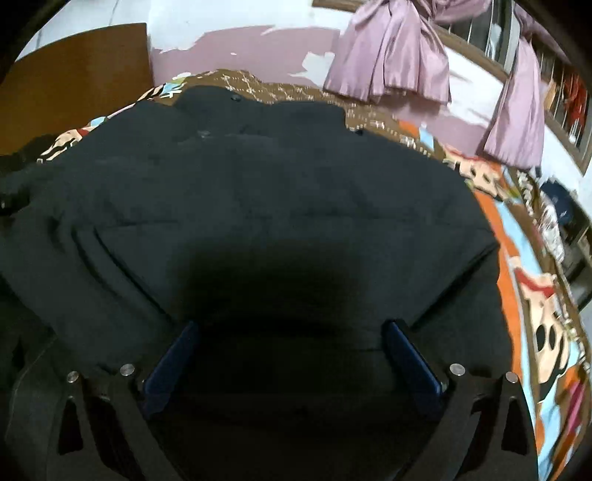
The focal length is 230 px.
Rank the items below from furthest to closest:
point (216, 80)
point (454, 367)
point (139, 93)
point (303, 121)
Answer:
1. point (139, 93)
2. point (216, 80)
3. point (303, 121)
4. point (454, 367)

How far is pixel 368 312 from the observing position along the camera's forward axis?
10.7cm

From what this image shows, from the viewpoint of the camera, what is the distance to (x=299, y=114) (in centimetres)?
21.8

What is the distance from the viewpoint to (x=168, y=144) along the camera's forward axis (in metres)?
0.166

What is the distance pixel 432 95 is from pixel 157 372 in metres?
1.010

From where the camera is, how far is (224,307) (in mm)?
105

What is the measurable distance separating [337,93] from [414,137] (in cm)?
59.4

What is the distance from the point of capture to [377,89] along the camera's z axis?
60.2cm

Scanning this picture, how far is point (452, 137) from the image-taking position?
2.314 ft

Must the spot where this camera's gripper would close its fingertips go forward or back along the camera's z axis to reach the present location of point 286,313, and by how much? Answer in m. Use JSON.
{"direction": "back", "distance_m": 0.025}

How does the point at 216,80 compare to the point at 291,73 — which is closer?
the point at 216,80

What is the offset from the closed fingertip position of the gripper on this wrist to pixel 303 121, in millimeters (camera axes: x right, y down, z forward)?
(11, -181, 80)

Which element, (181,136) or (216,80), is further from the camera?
(216,80)

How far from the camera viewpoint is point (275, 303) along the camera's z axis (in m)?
0.106

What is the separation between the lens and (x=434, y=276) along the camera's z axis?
116mm

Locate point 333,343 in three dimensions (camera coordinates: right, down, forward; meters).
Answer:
(0.019, 0.040, 0.099)

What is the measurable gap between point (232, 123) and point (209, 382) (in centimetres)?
22.6

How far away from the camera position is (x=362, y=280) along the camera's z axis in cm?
11.3

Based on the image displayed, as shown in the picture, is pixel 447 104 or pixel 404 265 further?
pixel 447 104

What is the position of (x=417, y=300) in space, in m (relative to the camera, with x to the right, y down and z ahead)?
(0.070, 0.024, 0.111)

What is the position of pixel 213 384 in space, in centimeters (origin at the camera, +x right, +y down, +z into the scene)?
(-3.4, 5.5, 8.3)

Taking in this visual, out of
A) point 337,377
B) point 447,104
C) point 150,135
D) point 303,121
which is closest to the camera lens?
point 337,377

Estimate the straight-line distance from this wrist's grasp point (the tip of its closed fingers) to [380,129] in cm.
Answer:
35.0

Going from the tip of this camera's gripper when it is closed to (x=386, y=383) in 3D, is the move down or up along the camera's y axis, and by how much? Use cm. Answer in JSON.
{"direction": "down", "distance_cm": 2.0}

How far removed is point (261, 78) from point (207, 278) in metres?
1.044
